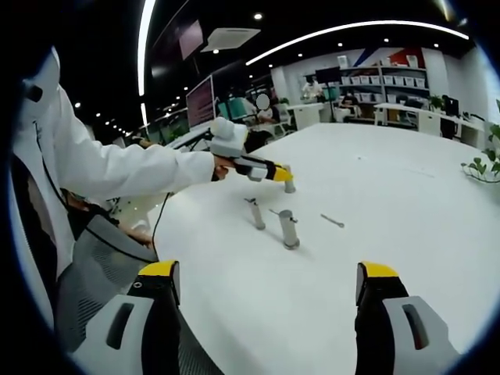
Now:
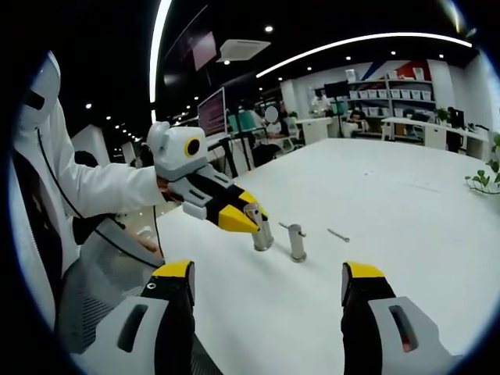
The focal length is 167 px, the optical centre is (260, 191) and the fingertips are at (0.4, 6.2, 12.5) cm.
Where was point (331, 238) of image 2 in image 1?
[325, 223]
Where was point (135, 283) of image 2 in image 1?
[129, 279]
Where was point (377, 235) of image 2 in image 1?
[374, 220]
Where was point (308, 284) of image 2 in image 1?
[302, 272]
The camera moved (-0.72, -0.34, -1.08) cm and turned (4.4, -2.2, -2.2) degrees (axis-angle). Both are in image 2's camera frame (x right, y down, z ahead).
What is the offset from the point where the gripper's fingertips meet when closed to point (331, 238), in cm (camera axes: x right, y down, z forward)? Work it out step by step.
In image 1: (325, 223)
Lens distortion: small
Corrected for the turn = (325, 223) rotated by (-4.4, 2.2, 2.2) degrees = (332, 240)
Parallax in y = 240 - 238 = 2 px, too small to triangulate
Depth by eye ≈ 27.1 cm
Right of the camera ≈ 12.8 cm
Down from the camera ≈ 8.5 cm
Offset = (right, down, depth) - fingertips = (12.8, 8.5, 27.1) - (0.4, 6.2, 12.5) = (12.4, 2.3, 14.6) cm
Between the fingers? no
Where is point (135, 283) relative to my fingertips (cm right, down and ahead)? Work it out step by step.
In image 1: (129, 279)
Lens distortion: too large to triangulate
Depth by eye ≈ 19.1 cm
Right of the camera ≈ -21.5 cm
Down from the camera ≈ 16.0 cm
Offset = (right, down, depth) - fingertips = (-21.5, 16.0, 19.1) - (0.4, 6.2, 12.5) = (-21.9, 9.8, 6.6) cm
Between the fingers? no
